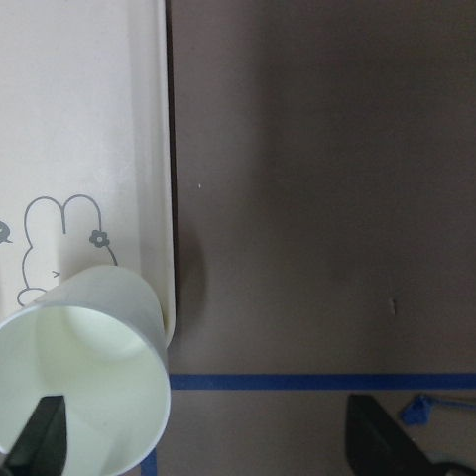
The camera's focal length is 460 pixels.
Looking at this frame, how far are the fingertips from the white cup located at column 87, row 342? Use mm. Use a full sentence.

From the fingertips, the distance to the white cup located at column 87, row 342 comes to 119 mm.

